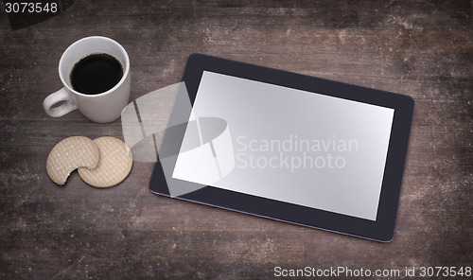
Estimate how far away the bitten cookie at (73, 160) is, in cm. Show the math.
Edge pixels: (46, 171), (95, 144)
True size ≈ 8.2 cm
Size in pixels = √((95 − 46)² + (171 − 144)²) = 56 px
Focal length ≈ 510 px
Depth = focal length × true size ÷ size in pixels = 510 × 8.2 ÷ 56 = 74.7 cm
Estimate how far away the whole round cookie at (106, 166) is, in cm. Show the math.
Edge pixels: (77, 168), (132, 168)
True size ≈ 8.1 cm
Size in pixels = 132 − 77 = 55 px
Depth = focal length × true size ÷ size in pixels = 510 × 8.1 ÷ 55 = 75.1 cm
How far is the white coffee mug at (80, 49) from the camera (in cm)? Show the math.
Edge pixels: (44, 99), (129, 98)
True size ≈ 11.9 cm
Size in pixels = √((129 − 44)² + (99 − 98)²) = 85 px
Depth = focal length × true size ÷ size in pixels = 510 × 11.9 ÷ 85 = 71.4 cm
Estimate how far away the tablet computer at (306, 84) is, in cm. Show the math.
Edge pixels: (154, 166), (396, 214)
True size ≈ 37.4 cm
Size in pixels = √((396 − 154)² + (214 − 166)²) = 247 px
Depth = focal length × true size ÷ size in pixels = 510 × 37.4 ÷ 247 = 77.2 cm
